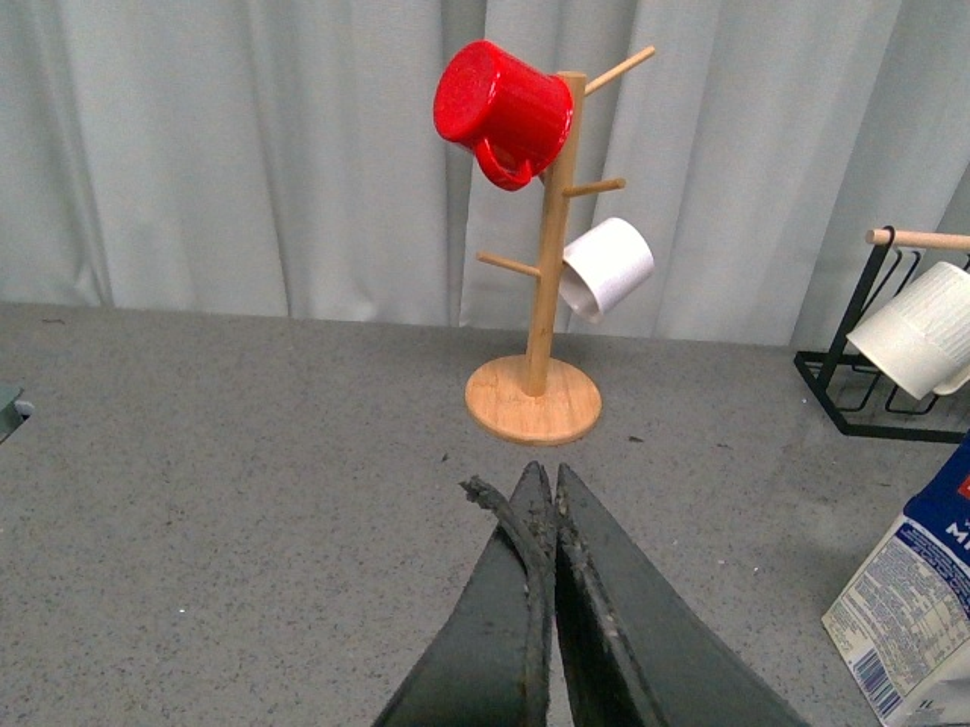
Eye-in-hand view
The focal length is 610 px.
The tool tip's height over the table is 275 mm.
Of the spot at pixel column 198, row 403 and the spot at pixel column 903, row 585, the spot at pixel column 198, row 403 is lower.
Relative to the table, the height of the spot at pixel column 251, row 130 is 201 mm.
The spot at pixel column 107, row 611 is 0 mm above the table.
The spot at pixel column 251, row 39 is 279 mm above the table.
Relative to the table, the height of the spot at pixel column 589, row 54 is 285 mm.
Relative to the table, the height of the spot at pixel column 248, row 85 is 241 mm.
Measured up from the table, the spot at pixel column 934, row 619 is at 81 mm.
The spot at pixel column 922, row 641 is 65 mm above the table.
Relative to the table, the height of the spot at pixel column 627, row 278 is 136 mm.
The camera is 346 mm above the table.
